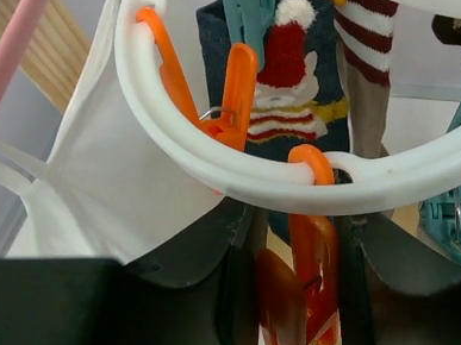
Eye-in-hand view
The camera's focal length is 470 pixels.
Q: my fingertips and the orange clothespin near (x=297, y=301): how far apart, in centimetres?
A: Something like 4.5 cm.
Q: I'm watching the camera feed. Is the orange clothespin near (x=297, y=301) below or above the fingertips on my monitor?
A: The orange clothespin near (x=297, y=301) appears below the fingertips in the image.
